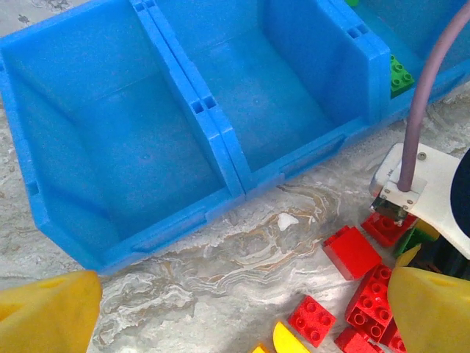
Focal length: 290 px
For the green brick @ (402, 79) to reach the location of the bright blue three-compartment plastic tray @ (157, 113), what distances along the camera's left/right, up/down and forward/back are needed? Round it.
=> left: 0.30 m, down: 0.04 m and forward: 0.03 m
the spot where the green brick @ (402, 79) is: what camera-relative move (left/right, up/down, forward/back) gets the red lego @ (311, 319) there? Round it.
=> right: 0.13 m, up: 0.25 m and forward: 0.08 m
